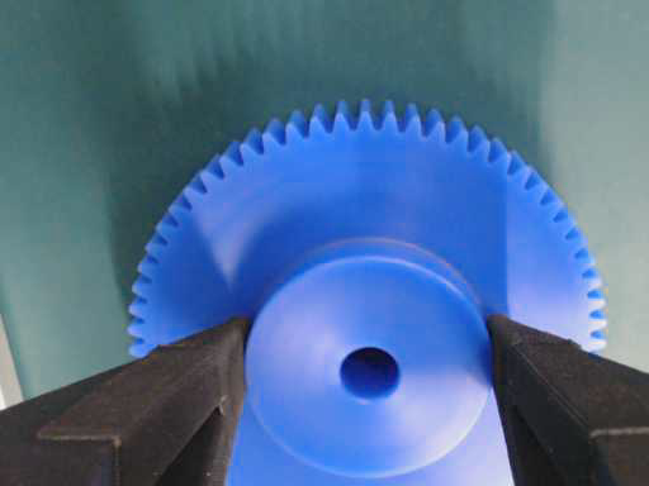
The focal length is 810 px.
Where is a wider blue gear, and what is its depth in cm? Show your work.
Location: (368, 233)
Opposite edges: (246, 401), (558, 199)
Span in the image = sqrt((558 - 246)^2 + (401 - 199)^2) = 372 px
Real span: about 7.3 cm
Depth = focal length * real span / span in the image = 810 * 7.3 / 372 = 15.9 cm
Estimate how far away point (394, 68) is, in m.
0.164
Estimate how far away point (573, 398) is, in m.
0.111
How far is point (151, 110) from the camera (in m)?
0.166
